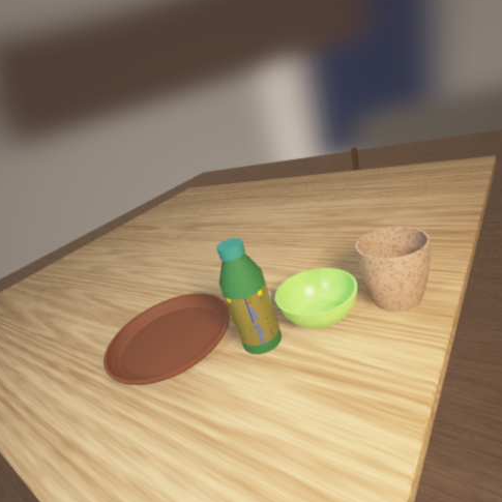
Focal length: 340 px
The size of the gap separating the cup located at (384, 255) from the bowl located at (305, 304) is 0.9 centimeters.
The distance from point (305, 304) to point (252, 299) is 11.7 centimeters.
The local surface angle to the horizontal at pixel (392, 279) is 86 deg.
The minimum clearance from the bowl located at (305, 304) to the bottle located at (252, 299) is 0.6 centimeters.
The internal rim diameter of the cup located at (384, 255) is 7.6 centimeters.
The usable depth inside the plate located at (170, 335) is 1.4 centimeters.
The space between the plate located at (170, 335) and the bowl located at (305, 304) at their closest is 7.5 centimeters.
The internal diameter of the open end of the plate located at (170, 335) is 17.8 centimeters.
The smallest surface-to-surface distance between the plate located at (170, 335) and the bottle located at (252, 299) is 2.1 centimeters.
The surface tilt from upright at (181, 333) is 90 deg.
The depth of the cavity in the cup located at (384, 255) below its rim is 7.6 centimeters.
